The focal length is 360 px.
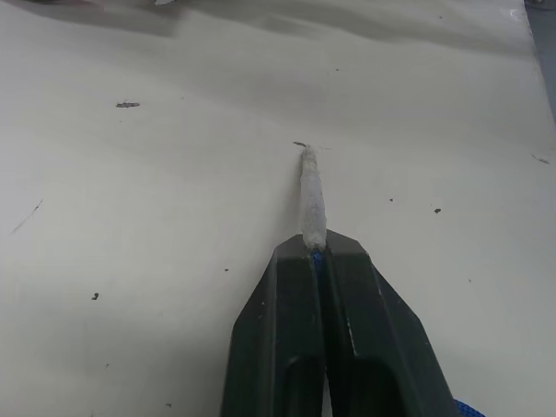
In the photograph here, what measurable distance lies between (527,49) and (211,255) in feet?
0.617

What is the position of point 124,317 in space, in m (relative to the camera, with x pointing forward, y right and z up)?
(0.090, -0.038, -0.027)

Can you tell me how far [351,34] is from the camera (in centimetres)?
16.8

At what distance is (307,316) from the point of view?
0.062 m

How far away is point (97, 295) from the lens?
0.093 metres

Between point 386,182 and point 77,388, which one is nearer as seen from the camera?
point 77,388

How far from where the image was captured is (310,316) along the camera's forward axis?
62mm

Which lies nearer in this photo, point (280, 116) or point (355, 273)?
point (355, 273)

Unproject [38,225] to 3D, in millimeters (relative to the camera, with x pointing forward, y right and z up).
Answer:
(102, -68, -5)

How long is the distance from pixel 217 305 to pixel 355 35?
0.457 feet

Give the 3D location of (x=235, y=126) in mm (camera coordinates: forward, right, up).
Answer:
(128, -15, 29)

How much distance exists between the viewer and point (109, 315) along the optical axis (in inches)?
3.54

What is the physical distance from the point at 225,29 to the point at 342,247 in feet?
0.404

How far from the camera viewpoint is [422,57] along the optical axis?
165 mm

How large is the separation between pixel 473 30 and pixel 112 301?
0.202 m

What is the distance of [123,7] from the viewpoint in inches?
6.26

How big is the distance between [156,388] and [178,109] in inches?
3.61

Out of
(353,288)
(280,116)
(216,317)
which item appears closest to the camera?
(353,288)

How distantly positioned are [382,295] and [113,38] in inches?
5.80

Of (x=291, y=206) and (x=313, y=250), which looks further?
(x=291, y=206)

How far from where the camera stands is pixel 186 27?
157 mm

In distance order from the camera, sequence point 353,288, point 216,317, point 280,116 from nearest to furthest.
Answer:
point 353,288
point 216,317
point 280,116

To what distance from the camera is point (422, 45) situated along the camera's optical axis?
170 millimetres
